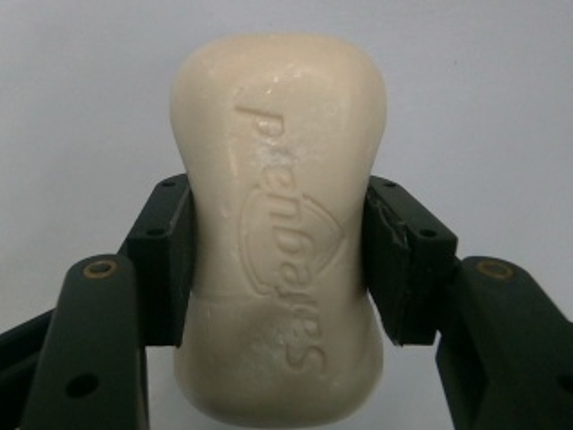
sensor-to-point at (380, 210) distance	9.4 cm
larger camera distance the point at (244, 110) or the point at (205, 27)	the point at (205, 27)
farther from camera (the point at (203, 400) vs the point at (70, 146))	the point at (70, 146)
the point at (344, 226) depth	9.5 cm
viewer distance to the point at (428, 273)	8.0 cm
